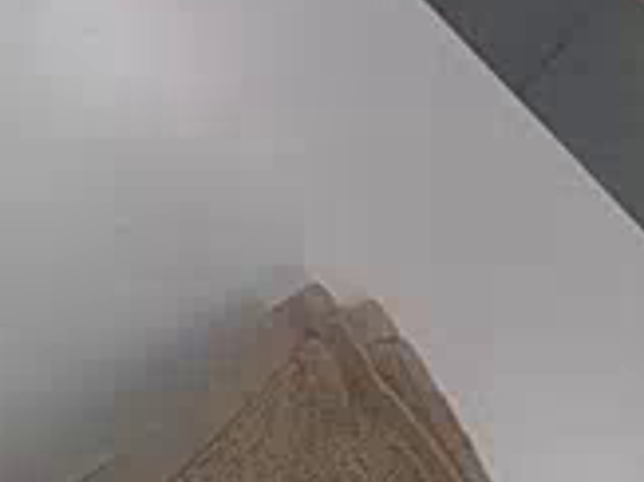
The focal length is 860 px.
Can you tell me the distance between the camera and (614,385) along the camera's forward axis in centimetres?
34.2

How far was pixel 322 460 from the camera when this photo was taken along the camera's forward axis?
268mm

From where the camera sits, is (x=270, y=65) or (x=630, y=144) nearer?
(x=270, y=65)

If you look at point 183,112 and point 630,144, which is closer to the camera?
point 183,112

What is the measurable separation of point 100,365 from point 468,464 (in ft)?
0.416

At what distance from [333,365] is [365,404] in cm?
1.7

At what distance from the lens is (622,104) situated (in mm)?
1745

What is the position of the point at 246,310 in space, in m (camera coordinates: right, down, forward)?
(-0.025, 0.023, 0.285)

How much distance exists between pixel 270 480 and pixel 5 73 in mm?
156

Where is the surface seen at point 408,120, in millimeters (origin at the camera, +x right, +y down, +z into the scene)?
(36, -49, 350)

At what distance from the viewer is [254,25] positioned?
0.334m

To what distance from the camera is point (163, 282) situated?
0.276m

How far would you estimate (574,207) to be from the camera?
0.372m

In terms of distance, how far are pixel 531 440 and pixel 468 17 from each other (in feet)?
4.691

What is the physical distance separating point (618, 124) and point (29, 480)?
5.403 feet

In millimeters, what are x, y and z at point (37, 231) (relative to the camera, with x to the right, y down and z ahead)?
(-88, -3, 264)

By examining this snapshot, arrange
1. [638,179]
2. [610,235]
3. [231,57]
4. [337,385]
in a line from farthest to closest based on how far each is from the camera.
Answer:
1. [638,179]
2. [610,235]
3. [231,57]
4. [337,385]

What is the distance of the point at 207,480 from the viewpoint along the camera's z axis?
0.250m

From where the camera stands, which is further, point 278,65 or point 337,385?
point 278,65

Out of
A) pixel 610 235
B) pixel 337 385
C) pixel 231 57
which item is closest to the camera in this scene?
pixel 337 385

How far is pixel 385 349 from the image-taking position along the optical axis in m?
0.288

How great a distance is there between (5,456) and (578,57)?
1.684 meters

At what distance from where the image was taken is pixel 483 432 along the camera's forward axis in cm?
30.6
